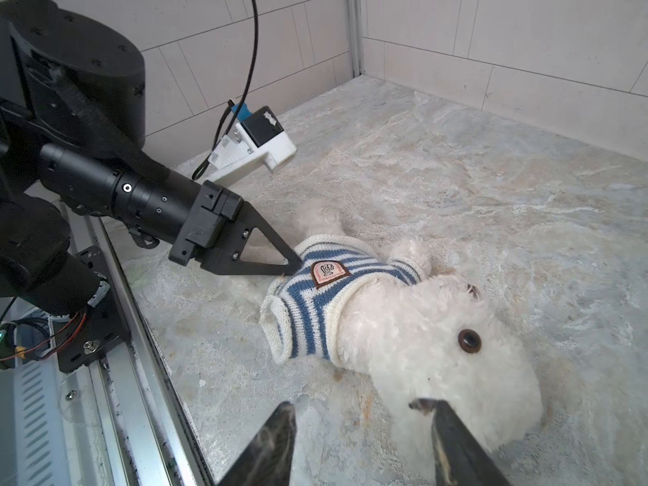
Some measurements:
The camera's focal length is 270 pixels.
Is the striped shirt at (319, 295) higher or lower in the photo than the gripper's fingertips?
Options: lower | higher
higher
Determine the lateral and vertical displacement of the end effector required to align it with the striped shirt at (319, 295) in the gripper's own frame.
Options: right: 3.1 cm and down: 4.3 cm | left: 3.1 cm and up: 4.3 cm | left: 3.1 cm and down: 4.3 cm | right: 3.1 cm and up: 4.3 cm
left: 3.1 cm and down: 4.3 cm
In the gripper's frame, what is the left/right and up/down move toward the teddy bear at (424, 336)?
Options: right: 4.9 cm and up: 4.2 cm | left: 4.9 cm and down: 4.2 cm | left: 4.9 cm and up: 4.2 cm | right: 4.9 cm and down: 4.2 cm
right: 4.9 cm and down: 4.2 cm
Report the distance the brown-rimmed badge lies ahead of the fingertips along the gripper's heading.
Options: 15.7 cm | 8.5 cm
15.7 cm
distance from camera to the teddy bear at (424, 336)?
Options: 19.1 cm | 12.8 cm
19.1 cm
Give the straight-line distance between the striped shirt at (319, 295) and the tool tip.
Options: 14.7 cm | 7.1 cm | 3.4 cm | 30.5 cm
14.7 cm
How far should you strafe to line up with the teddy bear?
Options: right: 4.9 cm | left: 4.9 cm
right: 4.9 cm
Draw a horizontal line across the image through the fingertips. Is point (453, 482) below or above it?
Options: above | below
below
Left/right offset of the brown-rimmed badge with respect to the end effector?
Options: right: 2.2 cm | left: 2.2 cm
left: 2.2 cm
